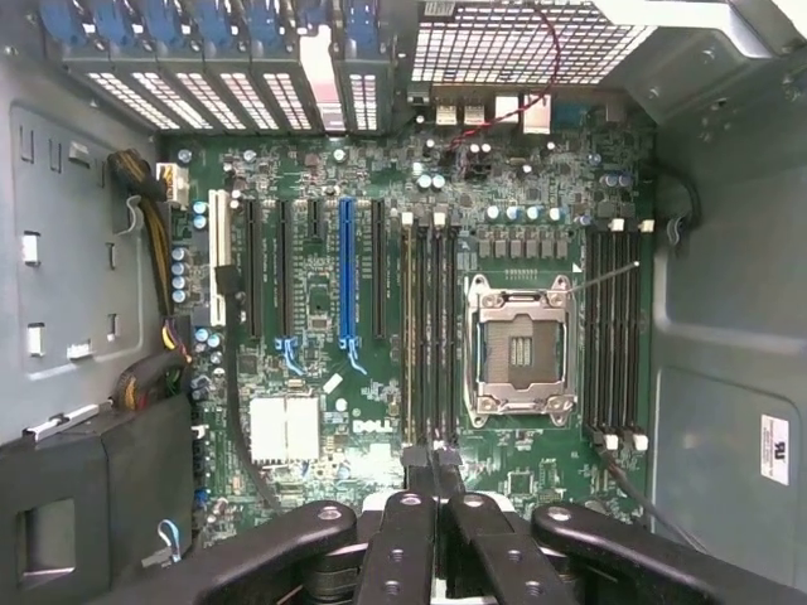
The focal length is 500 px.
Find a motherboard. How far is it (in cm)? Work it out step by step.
Position in the image: (447, 290)
Edge pixels: (194, 335), (650, 311)
Size in the image = √((650 - 194)² + (335 - 311)²) = 457 px
True size ≈ 30.4 cm
Distance = focal length × true size / size in the image = 500 × 30.4 / 457 = 33.3 cm
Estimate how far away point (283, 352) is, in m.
0.327
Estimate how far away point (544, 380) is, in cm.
33.5
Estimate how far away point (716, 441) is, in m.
0.277
